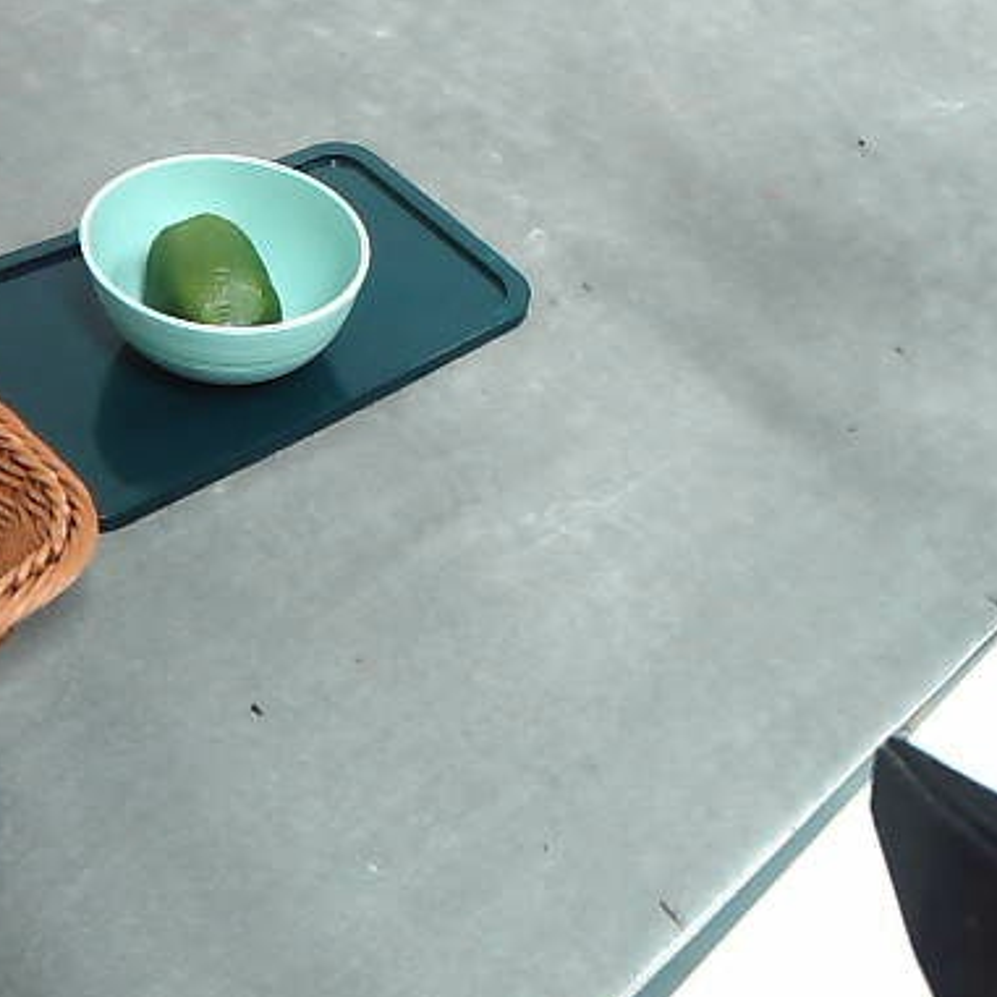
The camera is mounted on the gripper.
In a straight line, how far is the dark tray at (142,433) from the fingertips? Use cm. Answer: 40.5 centimeters.
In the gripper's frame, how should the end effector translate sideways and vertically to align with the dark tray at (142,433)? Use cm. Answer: Left 12.6 centimeters, then down 8.1 centimeters.
